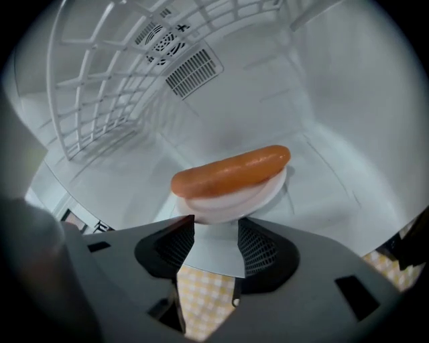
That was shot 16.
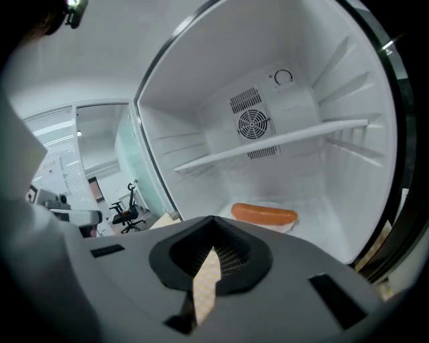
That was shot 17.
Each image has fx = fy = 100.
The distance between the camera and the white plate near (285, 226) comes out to 19 centimetres.
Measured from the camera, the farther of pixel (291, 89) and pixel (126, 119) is pixel (126, 119).
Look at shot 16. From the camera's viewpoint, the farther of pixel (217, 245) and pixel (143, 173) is pixel (143, 173).
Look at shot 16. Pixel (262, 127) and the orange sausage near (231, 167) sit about 10 centimetres from each other.
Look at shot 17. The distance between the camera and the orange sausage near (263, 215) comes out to 22 centimetres.
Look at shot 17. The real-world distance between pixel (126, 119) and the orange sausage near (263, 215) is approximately 228 centimetres.
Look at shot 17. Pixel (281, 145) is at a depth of 24 centimetres.
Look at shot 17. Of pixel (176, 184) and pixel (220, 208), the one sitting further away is pixel (220, 208).
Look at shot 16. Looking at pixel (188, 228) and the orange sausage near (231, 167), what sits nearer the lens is pixel (188, 228).
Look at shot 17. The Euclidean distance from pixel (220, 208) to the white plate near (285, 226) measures 21 centimetres.
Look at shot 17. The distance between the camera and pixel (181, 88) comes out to 19 centimetres.
